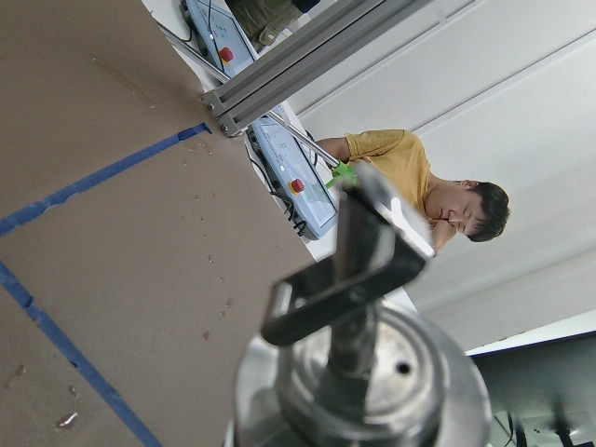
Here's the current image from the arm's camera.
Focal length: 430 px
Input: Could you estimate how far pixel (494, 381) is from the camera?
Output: 83.8cm
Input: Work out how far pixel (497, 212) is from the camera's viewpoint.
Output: 147.2cm
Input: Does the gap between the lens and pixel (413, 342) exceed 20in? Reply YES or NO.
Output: NO
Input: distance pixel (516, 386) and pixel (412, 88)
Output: 187.3cm
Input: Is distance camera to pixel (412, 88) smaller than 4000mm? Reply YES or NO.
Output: YES
